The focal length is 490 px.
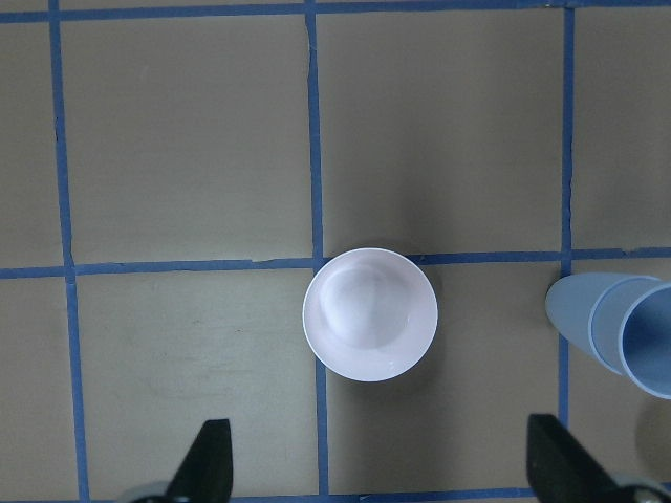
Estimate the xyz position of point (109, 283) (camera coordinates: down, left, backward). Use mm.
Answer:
(29, 222, -472)

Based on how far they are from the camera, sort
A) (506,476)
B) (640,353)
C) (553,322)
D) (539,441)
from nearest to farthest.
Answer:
(539,441) < (640,353) < (553,322) < (506,476)

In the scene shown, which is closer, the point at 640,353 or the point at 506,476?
the point at 640,353

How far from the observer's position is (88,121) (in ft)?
1.515

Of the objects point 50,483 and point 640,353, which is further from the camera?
point 50,483

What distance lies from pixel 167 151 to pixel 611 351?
412mm

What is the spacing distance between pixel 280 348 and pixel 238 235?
11.8cm

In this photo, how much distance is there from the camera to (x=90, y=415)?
482 millimetres

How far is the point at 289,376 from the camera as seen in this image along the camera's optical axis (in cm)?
48.0

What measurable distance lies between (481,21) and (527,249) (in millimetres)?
221

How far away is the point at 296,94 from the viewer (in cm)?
46.1

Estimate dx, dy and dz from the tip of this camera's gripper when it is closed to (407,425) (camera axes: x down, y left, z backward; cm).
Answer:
(11.4, -5.6, -32.4)

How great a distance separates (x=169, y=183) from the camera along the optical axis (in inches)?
18.36

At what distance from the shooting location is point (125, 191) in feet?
1.531

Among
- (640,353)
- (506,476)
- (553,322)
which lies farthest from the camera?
(506,476)

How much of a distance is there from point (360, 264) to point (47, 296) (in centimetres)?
30.6

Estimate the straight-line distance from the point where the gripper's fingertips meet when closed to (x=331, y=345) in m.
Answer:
0.304

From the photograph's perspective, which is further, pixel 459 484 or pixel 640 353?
pixel 459 484

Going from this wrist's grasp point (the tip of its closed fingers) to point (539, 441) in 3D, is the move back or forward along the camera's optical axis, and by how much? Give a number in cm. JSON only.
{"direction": "back", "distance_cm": 2.3}

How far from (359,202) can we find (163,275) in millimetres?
203

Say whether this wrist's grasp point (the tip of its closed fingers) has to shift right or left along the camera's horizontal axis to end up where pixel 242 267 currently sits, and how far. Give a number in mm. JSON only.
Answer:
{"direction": "left", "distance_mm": 105}

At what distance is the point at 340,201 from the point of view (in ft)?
1.537

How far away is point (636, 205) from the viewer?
469mm

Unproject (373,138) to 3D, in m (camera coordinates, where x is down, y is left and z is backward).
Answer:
(-0.110, -0.034, -0.464)

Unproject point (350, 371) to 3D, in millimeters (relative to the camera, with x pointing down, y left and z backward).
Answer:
(107, -11, -441)

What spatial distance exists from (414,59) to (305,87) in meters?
0.106

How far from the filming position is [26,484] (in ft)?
1.595
